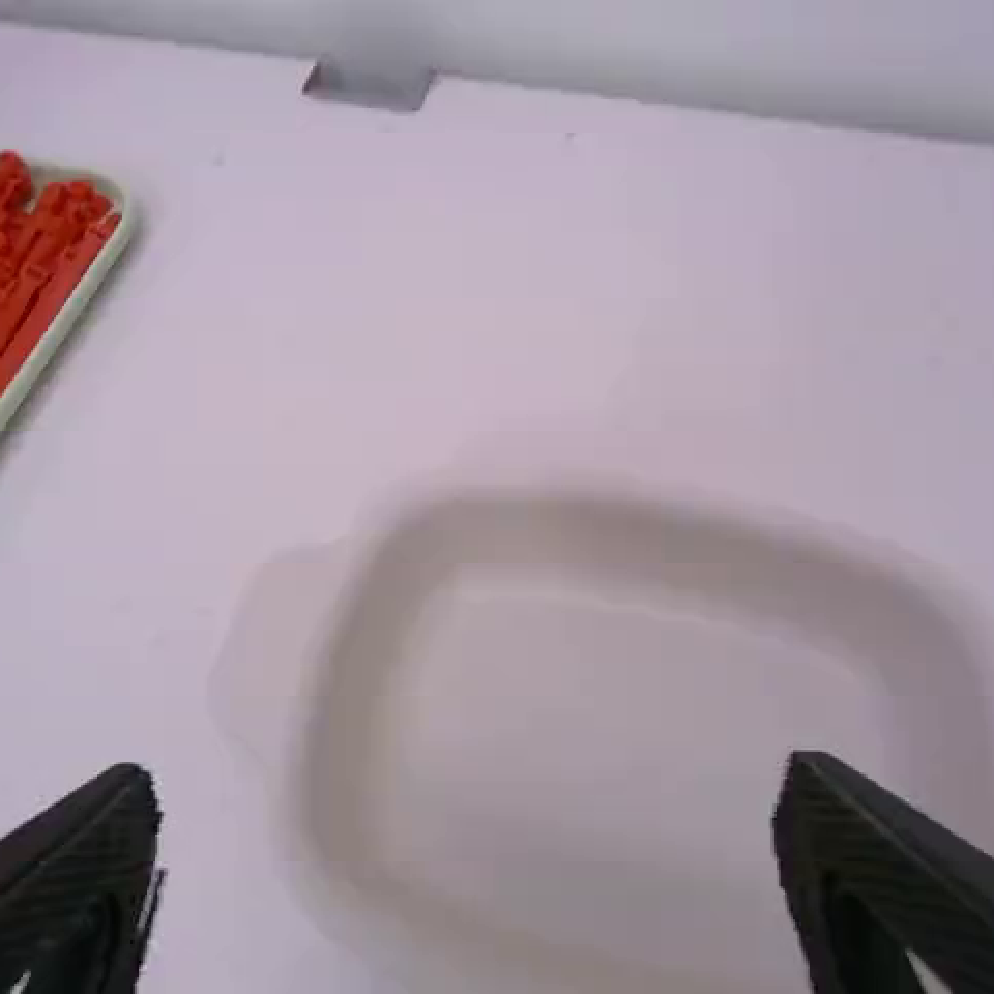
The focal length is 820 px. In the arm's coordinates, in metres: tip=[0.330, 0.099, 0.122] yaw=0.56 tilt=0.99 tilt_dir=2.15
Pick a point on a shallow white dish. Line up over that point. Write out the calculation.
Shallow white dish: at (628, 705)
Going straight down, the gripper lands at: (492, 910)
Error right in the image ≈ 0.045 m
Error up in the image ≈ 0.058 m
Image right, in the arm's axes = (cos(yaw), sin(yaw)) = (cos(0.56), sin(0.56)) = (0.847, 0.531)
Image up, in the arm's axes = (-sin(yaw), cos(yaw)) = (-0.531, 0.847)
Move = error right · image right + error up · image up = 0.045 · (0.847, 0.531) + 0.058 · (-0.531, 0.847) = (0.007, 0.073) m
Goal = tip + move = (0.330, 0.099) + (0.007, 0.073) = (0.337, 0.172) m
Length of the move = √(0.007² + 0.073²) = 0.073 m
Already lined up (within 0.02 m)? 0.073 ≥ 0.02, so no
